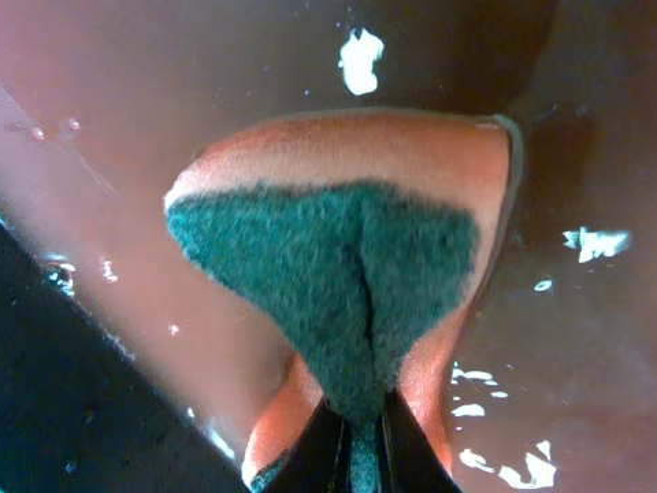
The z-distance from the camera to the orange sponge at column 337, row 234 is 0.077 m.
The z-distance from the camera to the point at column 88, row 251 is 0.107 m.
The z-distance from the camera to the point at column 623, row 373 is 0.093 m.
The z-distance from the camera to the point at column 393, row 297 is 0.078 m.
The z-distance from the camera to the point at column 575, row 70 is 0.067 m.
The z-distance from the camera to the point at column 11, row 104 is 0.092 m.
